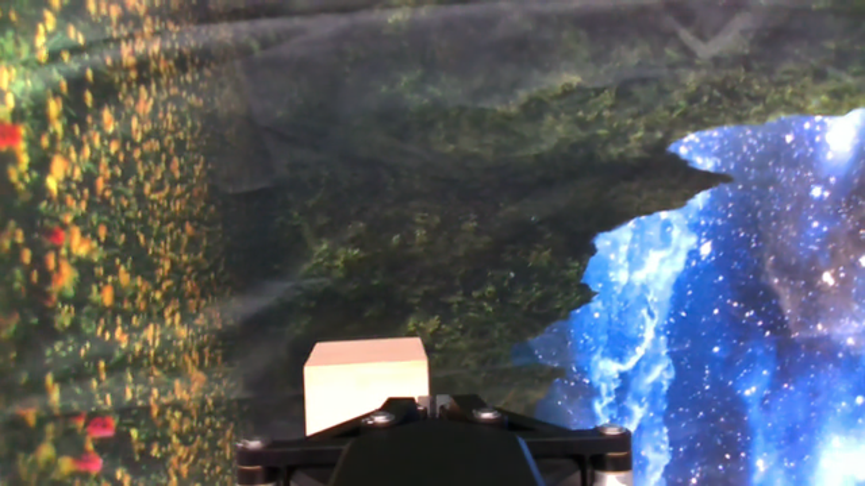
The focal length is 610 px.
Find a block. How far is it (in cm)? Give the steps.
Location: (361, 371)
Endpoints: (305, 388), (429, 381)
Size in the image = √((429 - 305)² + (388 - 381)²) = 124 px
Physical size ≈ 6.0 cm
Distance = focal length × physical size / size in the image = 610 × 6.0 / 124 = 29.5 cm
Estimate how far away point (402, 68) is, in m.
0.350
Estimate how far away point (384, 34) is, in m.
0.348
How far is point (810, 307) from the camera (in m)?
0.377
